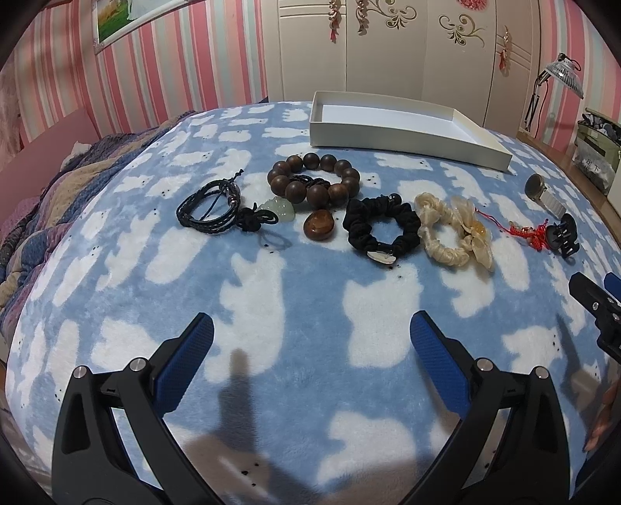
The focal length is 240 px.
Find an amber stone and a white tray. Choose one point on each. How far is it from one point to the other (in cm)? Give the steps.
Amber stone: pixel (320, 223), depth: about 18.7 cm
White tray: pixel (352, 114), depth: about 41.0 cm
Offset across the image: about 25.1 cm
Depth offset = 41.0 - 18.7 = 22.3 cm
Straight-line distance = sqrt(offset across the image^2 + depth offset^2) = sqrt(25.1^2 + 22.3^2) = 33.6 cm
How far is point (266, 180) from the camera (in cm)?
24.8
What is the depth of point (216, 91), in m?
1.506
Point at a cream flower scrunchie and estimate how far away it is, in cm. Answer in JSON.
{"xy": [475, 239], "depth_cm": 15.3}
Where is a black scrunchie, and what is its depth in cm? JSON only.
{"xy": [361, 211], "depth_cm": 18.3}
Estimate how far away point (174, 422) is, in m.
0.092
